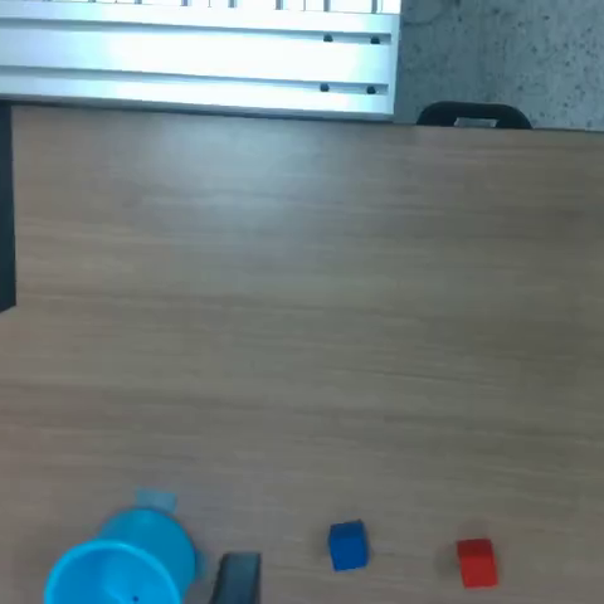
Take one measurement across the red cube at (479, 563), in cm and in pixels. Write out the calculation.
True size: about 2.6 cm
Opposite edges: (460, 566), (495, 561)
Apparent size = sqrt((495 - 460)^2 + (566 - 561)^2) = 35 px
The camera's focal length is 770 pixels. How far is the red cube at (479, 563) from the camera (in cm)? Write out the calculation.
Depth = focal length * true size / apparent size = 770 * 2.6 / 35 = 57.2 cm
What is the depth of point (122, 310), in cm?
58.6
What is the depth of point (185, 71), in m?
0.502
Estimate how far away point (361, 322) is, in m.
0.571
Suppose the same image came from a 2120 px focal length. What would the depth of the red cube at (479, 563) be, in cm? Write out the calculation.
Depth = focal length * true size / apparent size = 2120 * 2.6 / 35 = 157.5 cm
